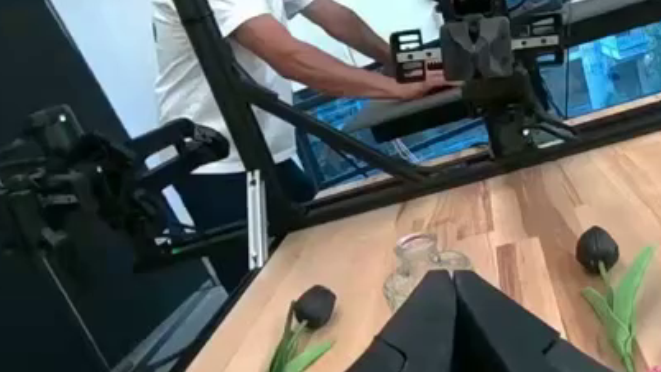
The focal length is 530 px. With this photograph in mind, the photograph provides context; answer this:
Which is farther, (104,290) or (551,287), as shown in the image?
(104,290)

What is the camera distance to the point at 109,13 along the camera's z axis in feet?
10.673

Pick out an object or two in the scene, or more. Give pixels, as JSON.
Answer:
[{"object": "white shirt", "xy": [240, 4]}]

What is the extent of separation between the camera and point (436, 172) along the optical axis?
30.99 inches

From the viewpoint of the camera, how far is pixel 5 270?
88.85 inches

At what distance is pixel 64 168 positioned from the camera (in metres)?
0.803

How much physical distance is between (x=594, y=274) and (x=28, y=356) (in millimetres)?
2370

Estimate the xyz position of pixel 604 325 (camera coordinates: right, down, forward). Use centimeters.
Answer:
(19.5, 9.9, 35.5)

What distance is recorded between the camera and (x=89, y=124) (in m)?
2.855

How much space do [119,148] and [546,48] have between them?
644 millimetres

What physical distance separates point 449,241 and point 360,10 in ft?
8.673

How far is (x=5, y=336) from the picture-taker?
2.183m

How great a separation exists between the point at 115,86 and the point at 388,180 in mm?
2699

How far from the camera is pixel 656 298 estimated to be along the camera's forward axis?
357mm

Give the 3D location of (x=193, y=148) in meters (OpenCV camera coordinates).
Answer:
(-0.209, -0.057, 0.871)

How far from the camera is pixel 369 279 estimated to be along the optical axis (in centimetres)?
57.9

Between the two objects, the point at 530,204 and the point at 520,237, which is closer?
the point at 520,237

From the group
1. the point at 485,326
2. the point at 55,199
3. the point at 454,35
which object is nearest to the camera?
the point at 485,326
